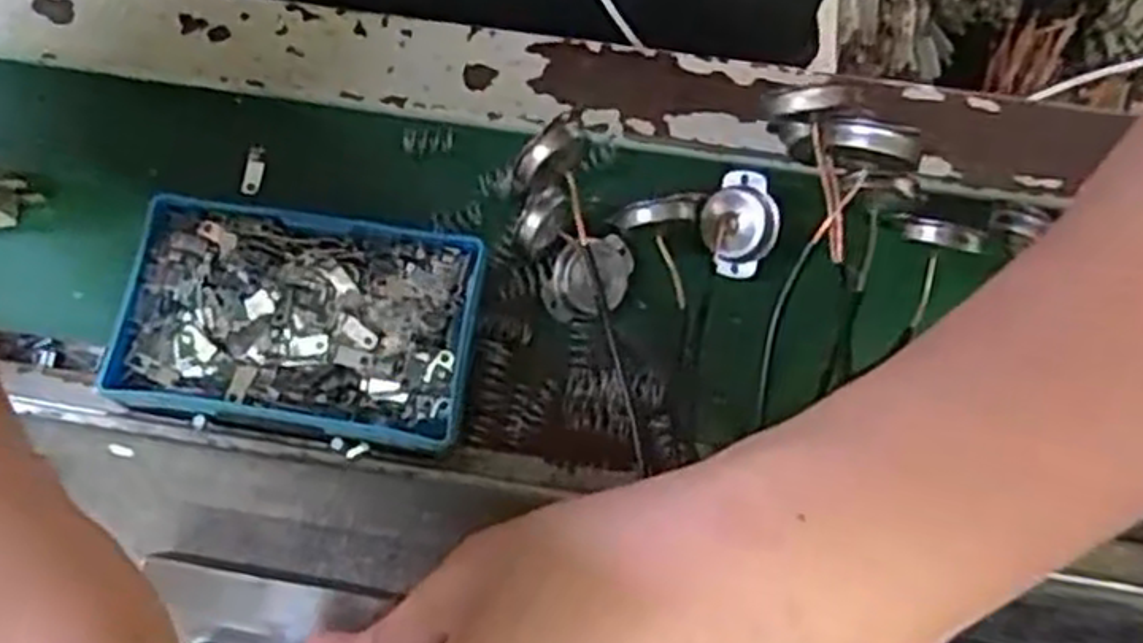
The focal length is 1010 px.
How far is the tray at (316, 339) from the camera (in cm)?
33.8
